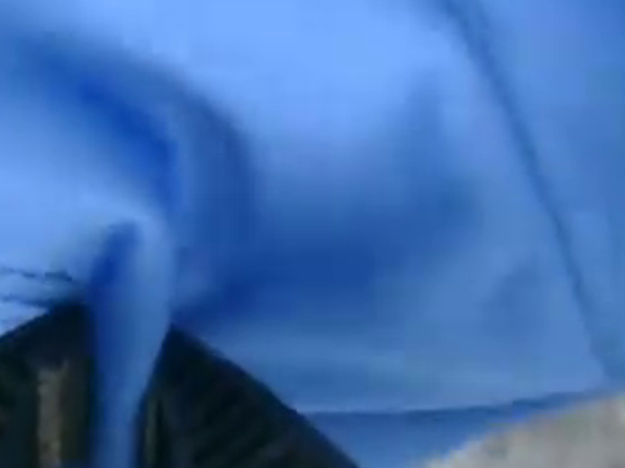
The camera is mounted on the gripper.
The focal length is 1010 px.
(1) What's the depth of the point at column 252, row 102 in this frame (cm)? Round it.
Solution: 12
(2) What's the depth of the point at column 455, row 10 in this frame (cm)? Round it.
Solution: 12
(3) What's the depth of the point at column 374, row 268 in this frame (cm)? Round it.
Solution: 13
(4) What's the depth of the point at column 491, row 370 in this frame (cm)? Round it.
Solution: 14
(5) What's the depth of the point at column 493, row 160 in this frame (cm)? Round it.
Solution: 12
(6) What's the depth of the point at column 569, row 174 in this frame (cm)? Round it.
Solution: 13
